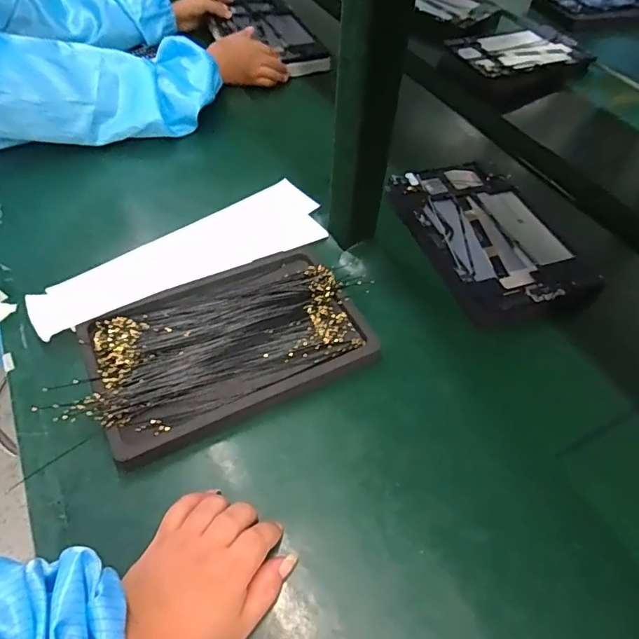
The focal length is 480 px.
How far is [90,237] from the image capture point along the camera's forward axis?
0.642 meters

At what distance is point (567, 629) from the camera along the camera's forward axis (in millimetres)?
332

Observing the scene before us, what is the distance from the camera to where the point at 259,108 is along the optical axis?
76.4 centimetres

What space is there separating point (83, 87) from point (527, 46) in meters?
0.755

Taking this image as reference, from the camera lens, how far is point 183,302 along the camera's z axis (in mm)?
477

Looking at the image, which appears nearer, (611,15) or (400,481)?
(400,481)

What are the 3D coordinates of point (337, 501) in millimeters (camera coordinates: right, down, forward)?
(14, 147, 390)

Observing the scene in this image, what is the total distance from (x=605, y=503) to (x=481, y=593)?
5.28 inches

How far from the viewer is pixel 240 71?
2.458ft

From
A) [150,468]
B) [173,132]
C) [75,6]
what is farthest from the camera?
[75,6]

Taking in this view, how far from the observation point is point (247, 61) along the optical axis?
749mm

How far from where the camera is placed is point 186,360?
43.9cm

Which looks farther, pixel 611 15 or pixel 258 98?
pixel 611 15

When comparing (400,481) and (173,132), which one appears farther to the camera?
(173,132)

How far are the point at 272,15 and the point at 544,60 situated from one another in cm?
50.2

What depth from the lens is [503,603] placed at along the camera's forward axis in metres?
0.344

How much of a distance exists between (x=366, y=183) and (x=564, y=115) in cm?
133.6

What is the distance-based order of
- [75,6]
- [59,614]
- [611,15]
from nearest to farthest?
[59,614]
[75,6]
[611,15]

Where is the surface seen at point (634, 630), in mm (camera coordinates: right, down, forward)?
(215, 212, 329)

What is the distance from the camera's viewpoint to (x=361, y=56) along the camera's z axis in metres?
0.382

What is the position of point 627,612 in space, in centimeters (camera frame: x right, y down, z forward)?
(21.5, 20.4, 33.6)

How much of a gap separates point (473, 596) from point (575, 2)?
115.4 cm

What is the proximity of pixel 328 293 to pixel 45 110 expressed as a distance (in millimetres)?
422
